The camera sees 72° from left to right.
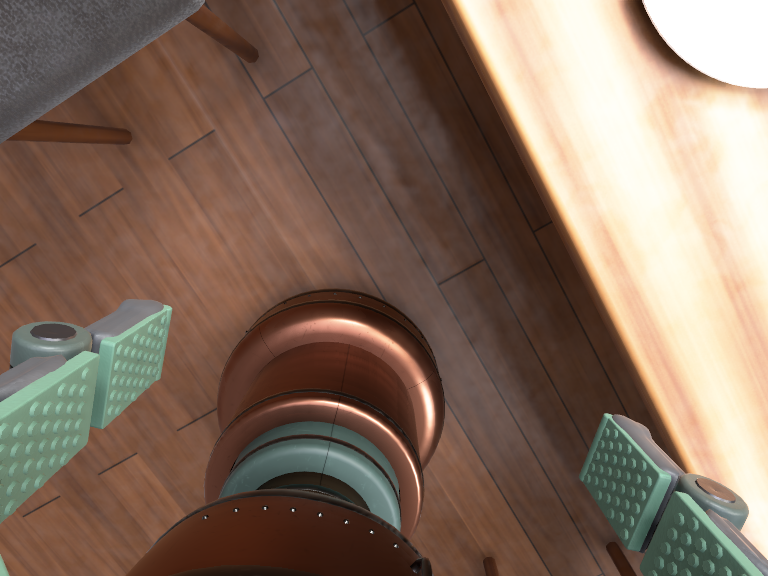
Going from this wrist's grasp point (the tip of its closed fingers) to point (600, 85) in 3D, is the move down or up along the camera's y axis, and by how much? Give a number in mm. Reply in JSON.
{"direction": "up", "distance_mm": 201}

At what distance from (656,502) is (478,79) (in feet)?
3.819

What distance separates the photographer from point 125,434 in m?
1.384

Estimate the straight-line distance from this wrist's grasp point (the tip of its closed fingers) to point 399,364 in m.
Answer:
0.965

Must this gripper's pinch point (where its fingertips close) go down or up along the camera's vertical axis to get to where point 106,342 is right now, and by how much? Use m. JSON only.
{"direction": "up", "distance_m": 0.021}

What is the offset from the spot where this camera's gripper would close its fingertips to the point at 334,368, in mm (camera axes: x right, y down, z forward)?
(-92, 115, 809)

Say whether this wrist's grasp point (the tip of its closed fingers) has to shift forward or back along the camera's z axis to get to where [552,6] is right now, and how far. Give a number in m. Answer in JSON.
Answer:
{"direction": "forward", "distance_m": 0.254}

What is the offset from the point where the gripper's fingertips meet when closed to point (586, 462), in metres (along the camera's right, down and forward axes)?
(0.065, 0.023, 0.003)

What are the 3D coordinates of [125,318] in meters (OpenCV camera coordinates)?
(-0.069, 0.008, 0.140)

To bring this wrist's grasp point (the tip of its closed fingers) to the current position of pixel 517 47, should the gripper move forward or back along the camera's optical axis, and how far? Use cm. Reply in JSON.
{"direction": "forward", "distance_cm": 26.1}

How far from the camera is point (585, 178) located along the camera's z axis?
0.454 m

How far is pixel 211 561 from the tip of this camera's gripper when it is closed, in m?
0.388

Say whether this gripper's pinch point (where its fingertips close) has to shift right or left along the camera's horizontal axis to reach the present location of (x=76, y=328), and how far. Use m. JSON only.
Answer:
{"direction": "left", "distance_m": 0.074}

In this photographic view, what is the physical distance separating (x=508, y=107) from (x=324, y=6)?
0.860 m

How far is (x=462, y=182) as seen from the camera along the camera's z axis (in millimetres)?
1225

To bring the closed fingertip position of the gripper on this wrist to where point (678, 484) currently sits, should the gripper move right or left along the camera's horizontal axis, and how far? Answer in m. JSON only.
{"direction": "right", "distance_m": 0.076}

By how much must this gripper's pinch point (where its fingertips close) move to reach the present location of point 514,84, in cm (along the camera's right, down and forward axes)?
(10.8, -20.2, 26.8)

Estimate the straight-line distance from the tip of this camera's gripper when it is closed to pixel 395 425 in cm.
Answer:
74.8

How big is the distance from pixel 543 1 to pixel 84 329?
1.400 feet

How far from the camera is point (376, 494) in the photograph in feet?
2.646
